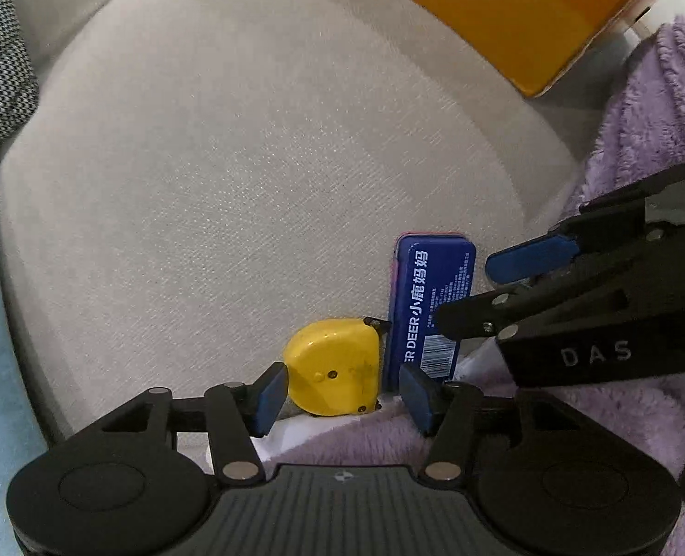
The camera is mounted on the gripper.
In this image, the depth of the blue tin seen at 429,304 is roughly 0.171 m.
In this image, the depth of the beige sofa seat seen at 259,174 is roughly 0.191 m.
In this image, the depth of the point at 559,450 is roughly 0.057 m.
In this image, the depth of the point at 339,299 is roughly 0.183 m.
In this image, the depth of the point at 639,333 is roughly 0.058 m.
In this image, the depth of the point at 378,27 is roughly 0.198 m.
